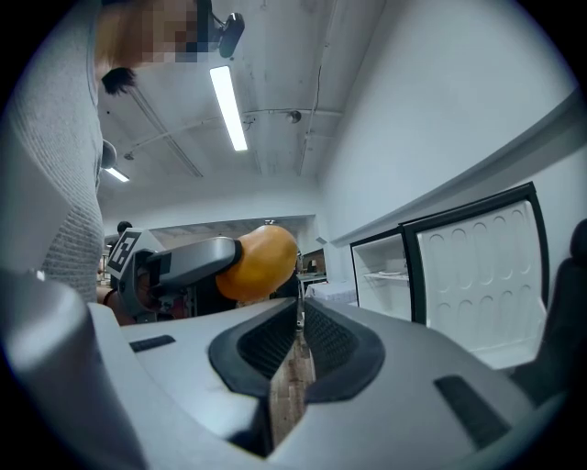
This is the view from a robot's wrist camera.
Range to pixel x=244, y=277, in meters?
It's about 0.10 m away.
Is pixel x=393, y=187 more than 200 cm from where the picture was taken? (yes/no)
no
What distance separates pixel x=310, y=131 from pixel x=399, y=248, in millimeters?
roughly 2042 mm
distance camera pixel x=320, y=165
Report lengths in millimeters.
Roughly 2670 mm from the viewpoint.
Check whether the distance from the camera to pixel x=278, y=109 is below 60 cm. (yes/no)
no
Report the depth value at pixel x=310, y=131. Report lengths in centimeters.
Around 183 cm.
